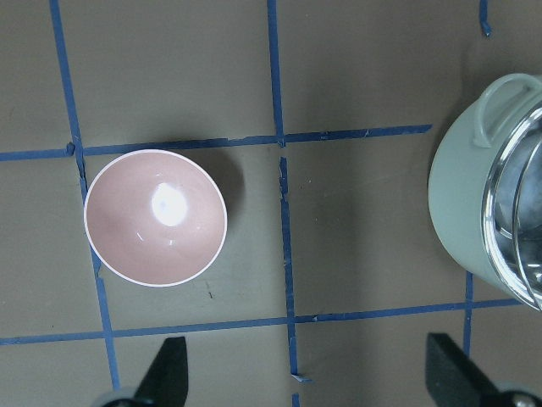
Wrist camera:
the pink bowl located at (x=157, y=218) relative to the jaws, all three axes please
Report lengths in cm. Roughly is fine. Left by 15 centimeters; up by 1 centimeter; forward by 31 centimeters.
